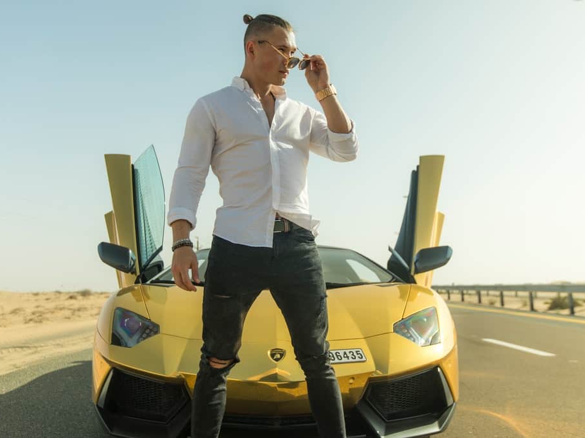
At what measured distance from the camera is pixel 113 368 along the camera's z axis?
97.4 inches

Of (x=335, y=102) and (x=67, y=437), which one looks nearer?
(x=335, y=102)

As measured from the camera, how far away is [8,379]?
15.7 feet

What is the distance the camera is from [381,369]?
2.48 meters

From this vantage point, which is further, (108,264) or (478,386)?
(478,386)

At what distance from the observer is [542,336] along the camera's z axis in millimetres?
7801

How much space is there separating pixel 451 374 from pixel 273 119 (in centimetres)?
152

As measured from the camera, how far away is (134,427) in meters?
2.40

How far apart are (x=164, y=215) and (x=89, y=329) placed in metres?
9.10

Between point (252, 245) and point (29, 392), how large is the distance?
3170 millimetres

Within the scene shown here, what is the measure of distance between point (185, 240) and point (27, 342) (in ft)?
30.1

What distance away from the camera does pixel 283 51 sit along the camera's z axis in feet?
6.82

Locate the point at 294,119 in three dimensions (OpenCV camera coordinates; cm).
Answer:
(1, -41, 221)

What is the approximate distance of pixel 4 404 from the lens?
12.4 feet

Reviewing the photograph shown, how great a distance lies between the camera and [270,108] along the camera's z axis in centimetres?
219

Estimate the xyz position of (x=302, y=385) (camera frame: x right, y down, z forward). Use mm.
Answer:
(42, 734, 2377)

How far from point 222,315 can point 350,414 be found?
0.89 metres

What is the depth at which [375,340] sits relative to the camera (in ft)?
8.78

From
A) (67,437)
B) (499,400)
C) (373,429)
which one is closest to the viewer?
(373,429)

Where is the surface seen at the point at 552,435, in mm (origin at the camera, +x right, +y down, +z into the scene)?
(1443, 1201, 2996)

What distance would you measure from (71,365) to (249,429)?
12.2 ft

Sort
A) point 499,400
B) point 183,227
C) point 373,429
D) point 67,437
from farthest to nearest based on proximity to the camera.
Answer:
point 499,400
point 67,437
point 373,429
point 183,227

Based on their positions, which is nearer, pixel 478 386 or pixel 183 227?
pixel 183 227
